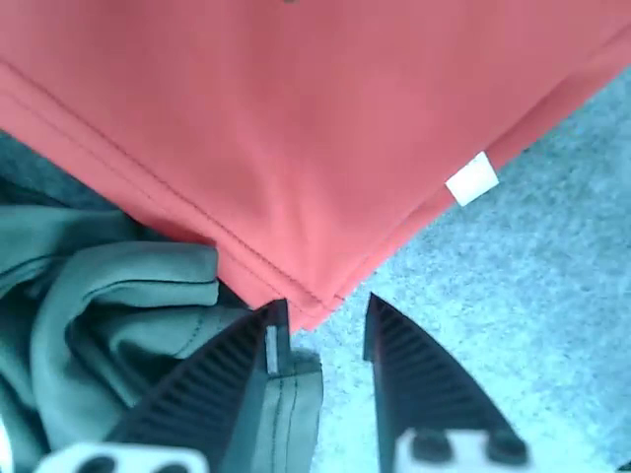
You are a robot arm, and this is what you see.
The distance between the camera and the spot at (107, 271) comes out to 14.1 cm.
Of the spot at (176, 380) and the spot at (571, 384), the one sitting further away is the spot at (571, 384).
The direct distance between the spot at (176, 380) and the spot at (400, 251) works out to 9.5 cm.
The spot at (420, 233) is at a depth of 16.0 cm.
